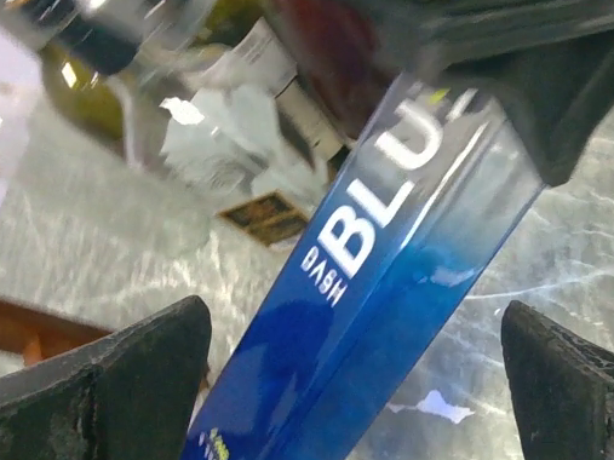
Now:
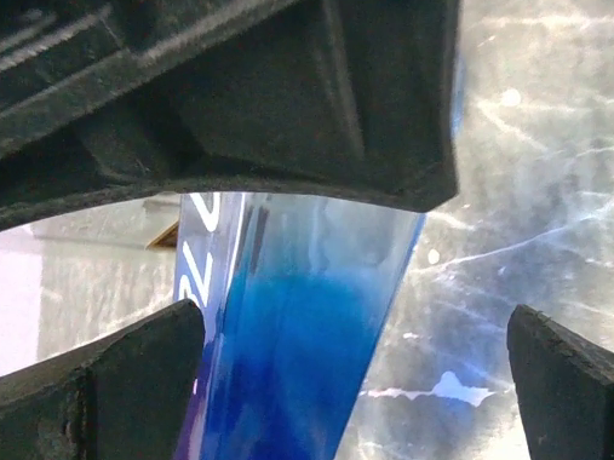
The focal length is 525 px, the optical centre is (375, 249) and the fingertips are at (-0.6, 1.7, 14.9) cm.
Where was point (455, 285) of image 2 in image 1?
[455, 317]
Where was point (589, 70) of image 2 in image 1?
[589, 173]
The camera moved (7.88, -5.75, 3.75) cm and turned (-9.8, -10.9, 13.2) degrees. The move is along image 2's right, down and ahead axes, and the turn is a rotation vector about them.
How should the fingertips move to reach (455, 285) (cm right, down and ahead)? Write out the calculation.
Match in image 1: (455, 317)
Lens distortion: small
Without the rotation = (455, 317) rotated by (9.8, 10.9, -13.2) degrees = (564, 196)
Disparity in x = 564 - 455 = 109 px
Pixels from centre = 564 - 375 = 189 px
Depth = (focal length · move right - pixels from centre · move ahead) / disparity = (525 · 7.88 - 189 · 3.75) / 109 = (4137 - 708.75) / 109 = 3428.25 / 109 = 31.5 cm
Right of the camera = (x - centre x) · depth / focal length = (455 - 375) · 31.5 / 525 = 4.8 cm
Down from the camera = (y - centre y) · depth / focal length = (285 - 249) · 31.5 / 525 = 2.2 cm
From the fingertips = (right, down, depth) - fingertips = (4.8, 2.2, 31.5) - (-0.6, 1.7, 14.9) = (5.4, 0.5, 16.6) cm
Between the fingers? no
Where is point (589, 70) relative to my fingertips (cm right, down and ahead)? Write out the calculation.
Match in image 1: (589, 173)
Lens distortion: small
Without the rotation = (589, 173) rotated by (9.8, 10.9, -13.2) degrees = (692, -3)
Disparity in x = 692 - 589 = 103 px
Pixels from centre = 692 - 375 = 317 px
Depth = (focal length · move right - pixels from centre · move ahead) / disparity = (525 · 7.88 - 317 · 3.75) / 103 = (4137 - 1188.75) / 103 = 2948.25 / 103 = 28.6 cm
Right of the camera ≈ 11.8 cm
Down from the camera ≈ -9.8 cm
From the fingertips = (right, down, depth) - fingertips = (11.8, -9.8, 28.6) - (-0.6, 1.7, 14.9) = (12.4, -11.5, 13.7) cm
Between the fingers? no
